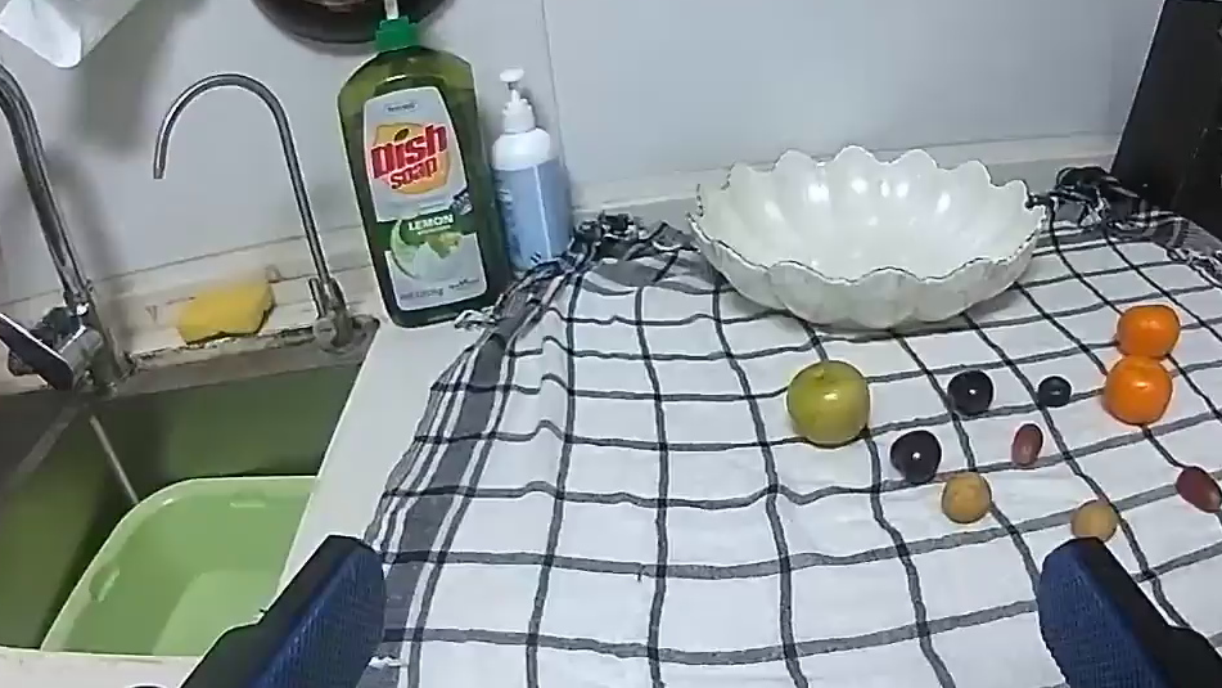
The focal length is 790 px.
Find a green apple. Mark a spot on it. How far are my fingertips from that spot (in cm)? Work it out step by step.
Where the fingertips would meet: at (710, 523), depth ≈ 13.1 cm
Green apple: at (828, 403), depth ≈ 43.5 cm
Forward = object depth - fingertip depth = 43.5 - 13.1 = 30.4 cm
Right of the fingertips ≈ 6.5 cm
Down from the fingertips ≈ 1.3 cm
Straight-line distance = √(forward² + right² + down²) = √(30.4² + 6.5² + 1.3²) = 31.1 cm
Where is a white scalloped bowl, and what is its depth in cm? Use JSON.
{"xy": [866, 238], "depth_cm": 69.4}
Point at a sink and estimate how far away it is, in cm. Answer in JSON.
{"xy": [41, 486], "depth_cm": 50.5}
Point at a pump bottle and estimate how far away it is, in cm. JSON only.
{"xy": [532, 190], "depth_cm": 64.1}
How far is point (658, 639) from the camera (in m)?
0.33
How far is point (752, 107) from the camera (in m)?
0.72
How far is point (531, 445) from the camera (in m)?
0.47
